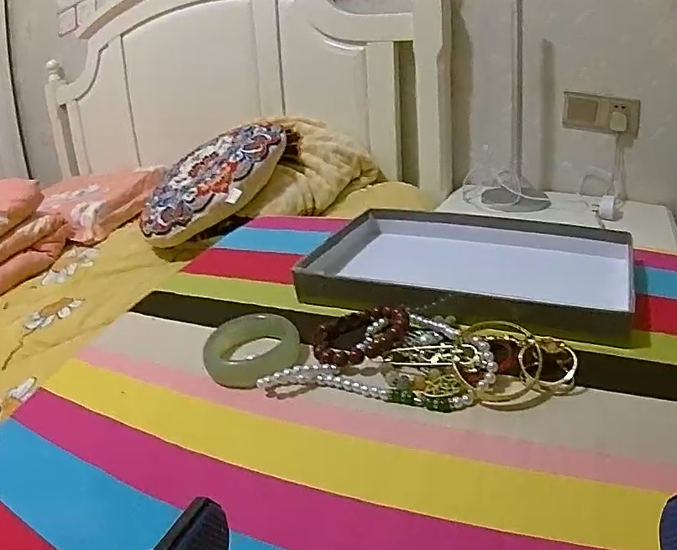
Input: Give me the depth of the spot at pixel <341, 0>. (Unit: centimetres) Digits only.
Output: 121.4
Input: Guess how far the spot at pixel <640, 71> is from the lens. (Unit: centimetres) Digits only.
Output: 95.3
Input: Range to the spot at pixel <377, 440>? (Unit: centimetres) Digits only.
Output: 30.6
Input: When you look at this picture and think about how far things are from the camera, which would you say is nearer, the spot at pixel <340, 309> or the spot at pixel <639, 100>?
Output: spot at pixel <340, 309>
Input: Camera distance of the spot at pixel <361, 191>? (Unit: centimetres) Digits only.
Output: 122.0
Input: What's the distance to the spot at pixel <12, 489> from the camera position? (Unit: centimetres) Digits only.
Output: 30.9
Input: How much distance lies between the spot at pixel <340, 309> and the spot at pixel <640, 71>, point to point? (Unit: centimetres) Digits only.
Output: 95.4
